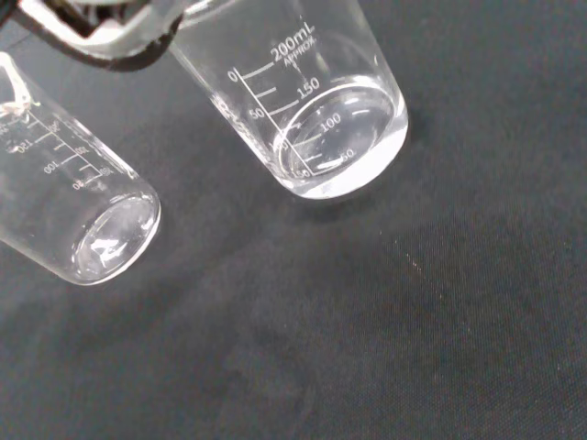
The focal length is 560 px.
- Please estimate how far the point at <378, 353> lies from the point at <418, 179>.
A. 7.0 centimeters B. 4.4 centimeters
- A.
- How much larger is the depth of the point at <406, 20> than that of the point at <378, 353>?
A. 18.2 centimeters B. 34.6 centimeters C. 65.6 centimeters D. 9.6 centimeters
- D.
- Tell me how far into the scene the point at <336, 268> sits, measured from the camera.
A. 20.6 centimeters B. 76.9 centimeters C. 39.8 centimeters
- A.
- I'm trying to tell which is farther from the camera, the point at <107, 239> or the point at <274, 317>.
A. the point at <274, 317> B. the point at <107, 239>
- B.
